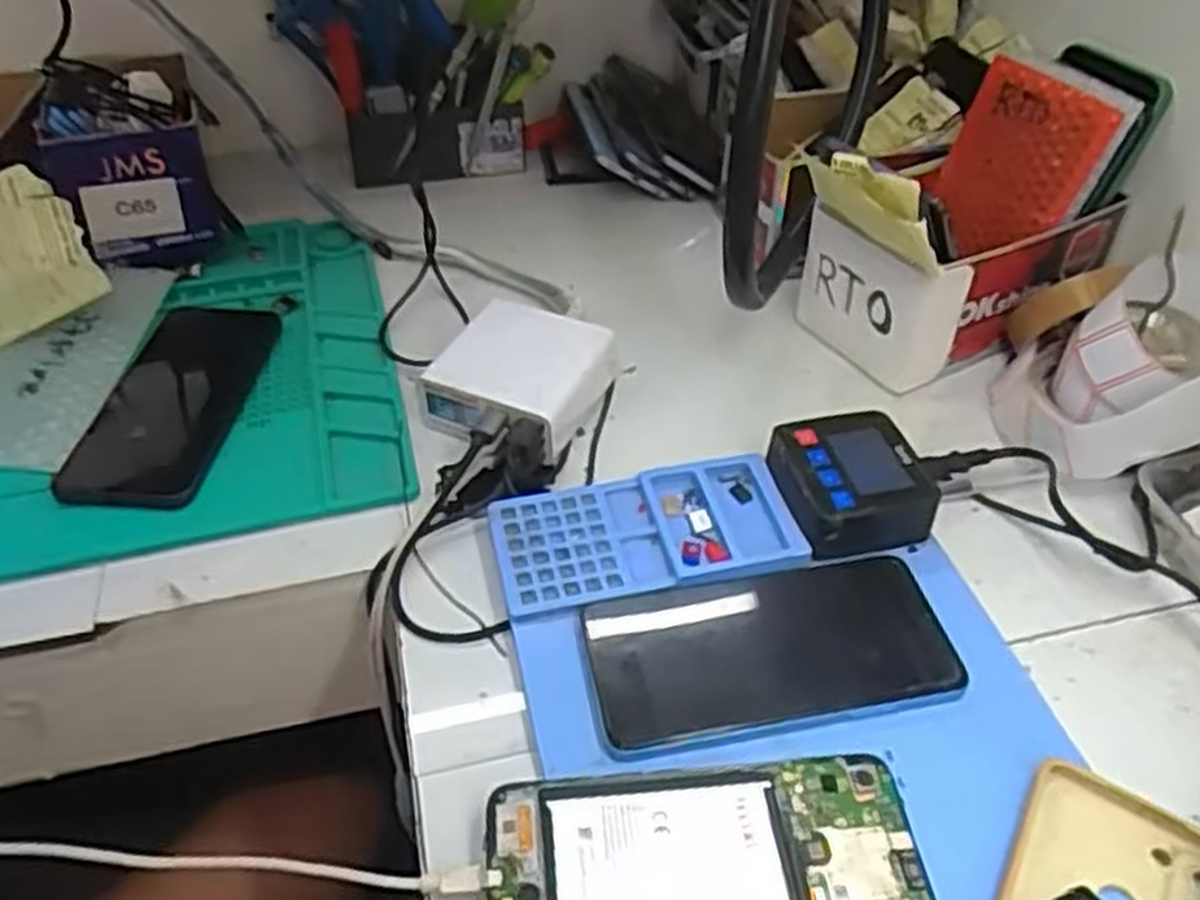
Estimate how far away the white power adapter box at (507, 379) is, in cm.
57.1
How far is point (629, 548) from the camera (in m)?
0.486
